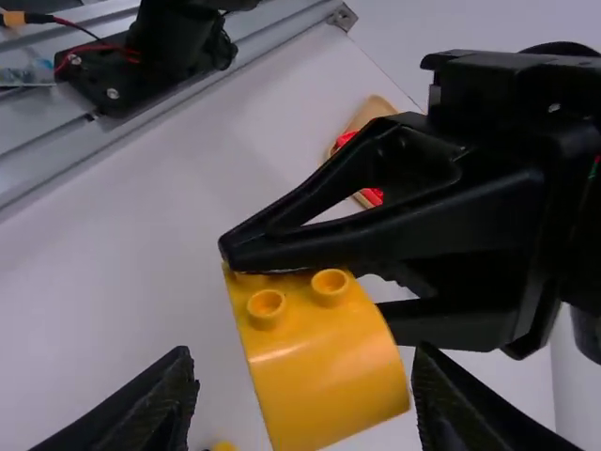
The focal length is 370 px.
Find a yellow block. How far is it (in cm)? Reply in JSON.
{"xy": [322, 351], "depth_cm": 7.8}
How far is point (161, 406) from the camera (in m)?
0.075
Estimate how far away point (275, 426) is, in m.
0.073
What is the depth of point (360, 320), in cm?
8.3
